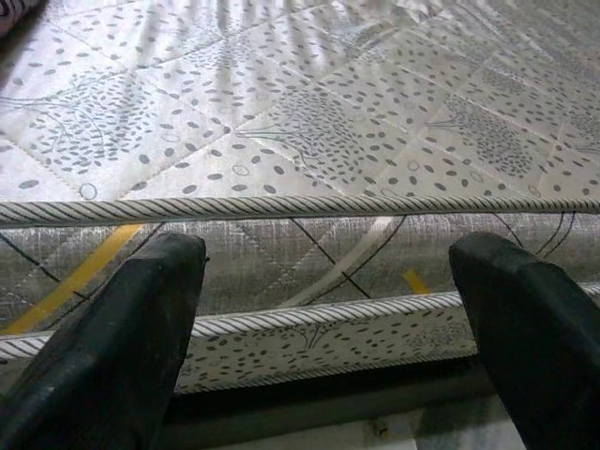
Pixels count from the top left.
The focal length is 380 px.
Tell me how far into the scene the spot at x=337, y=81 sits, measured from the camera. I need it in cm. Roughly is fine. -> 33 centimeters or so.
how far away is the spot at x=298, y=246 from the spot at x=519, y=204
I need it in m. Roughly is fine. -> Best guess: 0.16 meters.
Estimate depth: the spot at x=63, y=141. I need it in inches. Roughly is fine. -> About 9 inches.
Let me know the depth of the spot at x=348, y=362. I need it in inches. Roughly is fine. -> About 13 inches.
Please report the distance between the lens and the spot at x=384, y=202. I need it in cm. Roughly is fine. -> 24 centimeters, roughly.
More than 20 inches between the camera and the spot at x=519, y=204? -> No.
